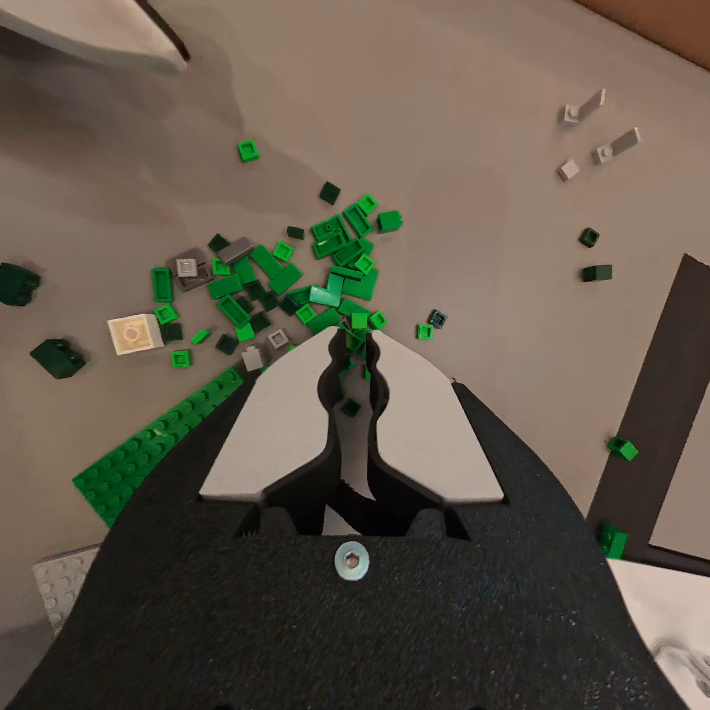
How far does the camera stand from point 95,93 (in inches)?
5.34

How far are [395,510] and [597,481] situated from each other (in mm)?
178

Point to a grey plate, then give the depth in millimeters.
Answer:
(57, 583), 148 millimeters

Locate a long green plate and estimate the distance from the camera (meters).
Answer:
[161, 433], 0.144 meters

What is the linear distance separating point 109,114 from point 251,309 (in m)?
0.108

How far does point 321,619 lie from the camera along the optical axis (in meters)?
0.043

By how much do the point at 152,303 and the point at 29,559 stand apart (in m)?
0.141

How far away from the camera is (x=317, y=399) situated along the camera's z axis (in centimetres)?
8.7

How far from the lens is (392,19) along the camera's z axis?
0.484ft

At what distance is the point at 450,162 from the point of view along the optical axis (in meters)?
0.156

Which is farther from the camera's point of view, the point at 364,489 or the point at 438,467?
the point at 364,489

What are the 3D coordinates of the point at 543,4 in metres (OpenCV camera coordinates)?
(0.098, -0.182, 0.155)

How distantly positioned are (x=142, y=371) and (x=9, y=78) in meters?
0.139

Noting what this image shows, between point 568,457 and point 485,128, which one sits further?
point 568,457

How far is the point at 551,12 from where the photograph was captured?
156 mm

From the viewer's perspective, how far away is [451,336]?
16.4 centimetres

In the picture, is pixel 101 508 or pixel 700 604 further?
pixel 700 604

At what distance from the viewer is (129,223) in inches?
5.57

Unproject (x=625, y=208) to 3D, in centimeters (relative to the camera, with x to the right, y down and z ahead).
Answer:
(15.3, -8.3, 16.9)
